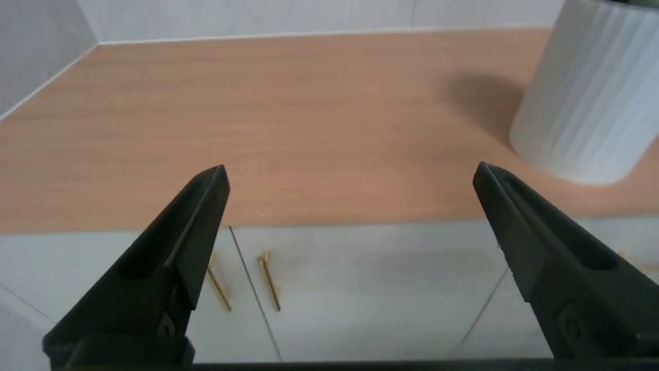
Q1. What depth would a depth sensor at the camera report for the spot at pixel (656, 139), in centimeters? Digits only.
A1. 50.0

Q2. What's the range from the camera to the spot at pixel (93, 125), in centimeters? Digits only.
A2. 55.3

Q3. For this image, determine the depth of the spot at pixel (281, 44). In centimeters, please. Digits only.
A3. 78.7

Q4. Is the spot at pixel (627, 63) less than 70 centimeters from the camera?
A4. yep

